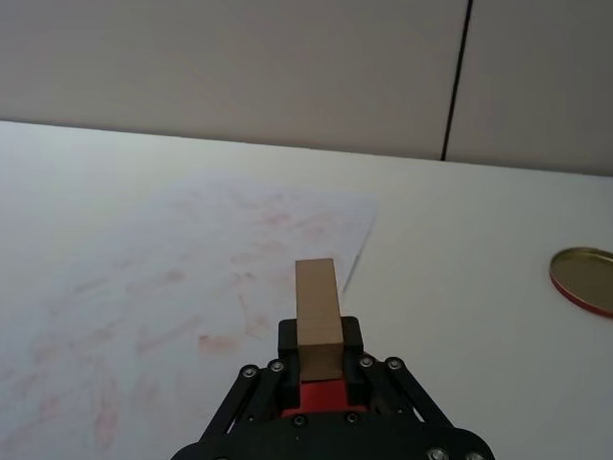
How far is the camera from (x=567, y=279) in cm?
27.9

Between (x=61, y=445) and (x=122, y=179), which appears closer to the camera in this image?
(x=61, y=445)

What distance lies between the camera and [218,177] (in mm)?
411

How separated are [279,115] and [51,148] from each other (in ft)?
0.945

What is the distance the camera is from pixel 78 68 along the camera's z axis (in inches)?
18.95

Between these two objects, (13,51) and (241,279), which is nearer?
(241,279)

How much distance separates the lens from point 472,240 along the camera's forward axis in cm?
32.0

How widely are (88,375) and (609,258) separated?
14.41 inches

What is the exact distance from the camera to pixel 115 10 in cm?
42.5

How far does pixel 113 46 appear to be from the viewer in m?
0.451

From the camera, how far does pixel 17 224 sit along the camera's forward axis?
1.179 feet

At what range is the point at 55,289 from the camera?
293 mm

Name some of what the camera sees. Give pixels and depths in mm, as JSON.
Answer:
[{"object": "stamp", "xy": [319, 309], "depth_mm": 168}]

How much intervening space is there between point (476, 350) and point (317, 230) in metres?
0.155

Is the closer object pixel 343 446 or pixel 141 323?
pixel 343 446

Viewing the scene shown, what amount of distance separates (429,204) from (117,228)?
0.281 m

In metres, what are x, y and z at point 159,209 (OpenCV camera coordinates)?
(-0.138, -0.019, 0.371)

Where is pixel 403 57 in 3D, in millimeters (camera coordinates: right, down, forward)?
(92, -165, 374)
